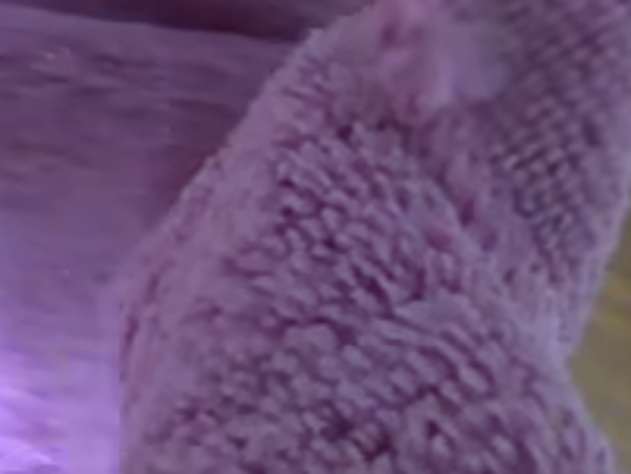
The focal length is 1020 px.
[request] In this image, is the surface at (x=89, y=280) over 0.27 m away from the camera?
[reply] no
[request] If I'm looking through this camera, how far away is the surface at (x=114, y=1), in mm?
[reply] 133 mm
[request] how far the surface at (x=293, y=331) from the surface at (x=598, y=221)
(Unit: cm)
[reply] 4.2 cm
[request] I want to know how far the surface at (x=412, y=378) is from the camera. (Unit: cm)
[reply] 8.1 cm
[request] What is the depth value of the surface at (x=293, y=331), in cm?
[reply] 8.4 cm
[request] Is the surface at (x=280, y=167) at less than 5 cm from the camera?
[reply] no
